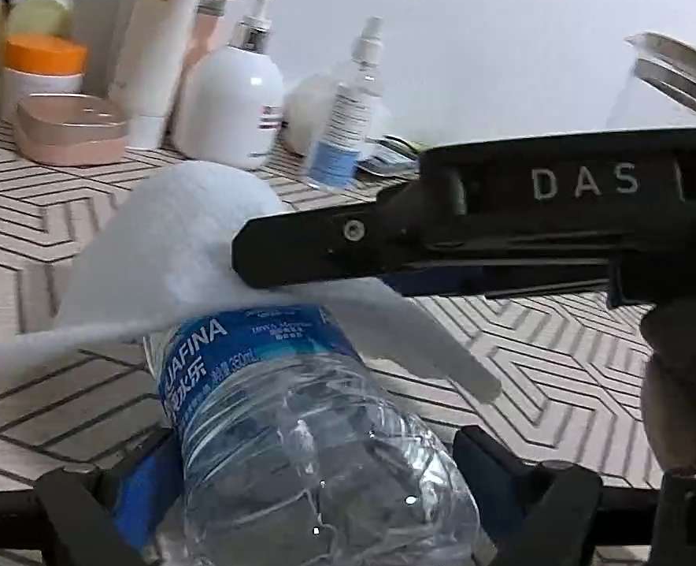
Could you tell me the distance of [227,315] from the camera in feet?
0.477

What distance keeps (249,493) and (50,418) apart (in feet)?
0.308

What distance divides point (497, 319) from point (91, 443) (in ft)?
0.815

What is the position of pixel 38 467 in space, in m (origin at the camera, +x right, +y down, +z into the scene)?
(-0.088, 0.053, 0.146)

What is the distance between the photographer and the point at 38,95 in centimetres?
34.0

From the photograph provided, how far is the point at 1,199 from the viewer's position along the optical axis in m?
0.266

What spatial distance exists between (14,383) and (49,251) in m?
0.091

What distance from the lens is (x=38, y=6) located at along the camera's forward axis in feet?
1.220

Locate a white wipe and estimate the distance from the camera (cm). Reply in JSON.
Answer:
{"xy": [182, 254], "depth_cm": 15.2}

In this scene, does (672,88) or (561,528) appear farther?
(672,88)

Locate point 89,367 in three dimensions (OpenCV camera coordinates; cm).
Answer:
(-9.0, 2.9, 19.0)

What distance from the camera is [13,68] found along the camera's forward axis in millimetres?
341

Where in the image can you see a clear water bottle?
(300, 452)

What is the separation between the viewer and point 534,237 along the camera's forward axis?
4.18 inches

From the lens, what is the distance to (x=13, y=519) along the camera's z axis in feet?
0.261

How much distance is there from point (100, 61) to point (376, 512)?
1.556 ft

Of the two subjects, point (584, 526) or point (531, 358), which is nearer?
point (584, 526)

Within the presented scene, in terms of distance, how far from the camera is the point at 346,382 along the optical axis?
0.400 feet

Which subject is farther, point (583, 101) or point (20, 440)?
point (583, 101)
